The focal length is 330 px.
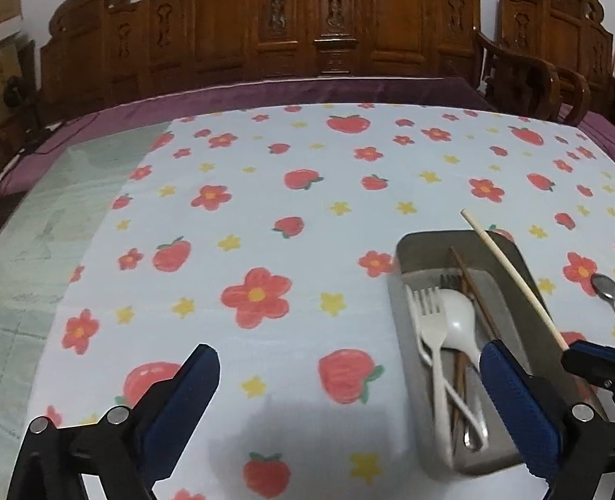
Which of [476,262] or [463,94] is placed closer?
[476,262]

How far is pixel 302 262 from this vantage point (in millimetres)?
335

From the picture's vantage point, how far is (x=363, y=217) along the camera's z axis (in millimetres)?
377

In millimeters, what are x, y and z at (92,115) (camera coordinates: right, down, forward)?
(-1015, -610, 1169)

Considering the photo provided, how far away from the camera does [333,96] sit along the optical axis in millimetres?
952

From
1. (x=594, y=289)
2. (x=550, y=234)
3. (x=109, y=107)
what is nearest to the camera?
(x=594, y=289)

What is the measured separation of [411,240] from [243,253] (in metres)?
0.177

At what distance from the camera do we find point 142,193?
454 mm

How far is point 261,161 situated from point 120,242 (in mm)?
238

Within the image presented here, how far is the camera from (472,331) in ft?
0.768

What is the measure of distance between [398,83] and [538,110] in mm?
525

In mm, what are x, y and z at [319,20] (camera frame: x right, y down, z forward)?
(16, -871, 1020)

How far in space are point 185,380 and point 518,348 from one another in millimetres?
279

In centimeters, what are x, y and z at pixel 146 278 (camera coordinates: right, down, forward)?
(-18.3, 3.1, 33.6)

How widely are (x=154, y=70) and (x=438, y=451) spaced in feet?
4.948

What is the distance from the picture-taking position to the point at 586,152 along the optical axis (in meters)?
0.503

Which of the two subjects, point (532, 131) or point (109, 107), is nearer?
point (532, 131)

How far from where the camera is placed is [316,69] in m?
1.119

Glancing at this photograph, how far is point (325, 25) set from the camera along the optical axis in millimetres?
1029

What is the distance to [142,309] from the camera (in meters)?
0.307

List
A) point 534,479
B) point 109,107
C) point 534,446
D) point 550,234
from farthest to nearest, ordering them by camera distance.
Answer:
point 109,107 > point 550,234 > point 534,479 > point 534,446

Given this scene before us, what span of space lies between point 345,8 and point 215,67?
1.825 feet

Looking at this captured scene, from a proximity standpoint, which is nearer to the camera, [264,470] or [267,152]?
[264,470]
